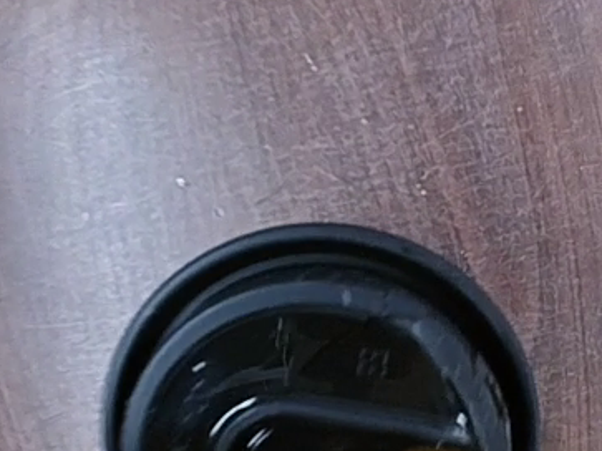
### Is distance camera to the spot at pixel (131, 289) smaller than 10 centimeters?
nope

### Is distance camera to the spot at pixel (420, 155) smaller than 40 centimeters?
yep

### Is distance camera to the spot at pixel (551, 78) smaller than 30 centimeters?
yep

### Is distance camera to the spot at pixel (556, 295) smaller than 30 centimeters?
yep

### Is distance camera to the spot at pixel (344, 14) smaller than 40 centimeters?
yep

### Is distance camera to the spot at pixel (128, 410) smaller than 4 centimeters?
nope

### In this picture, how far from the camera is the spot at pixel (90, 360)?
22.0 centimeters from the camera.

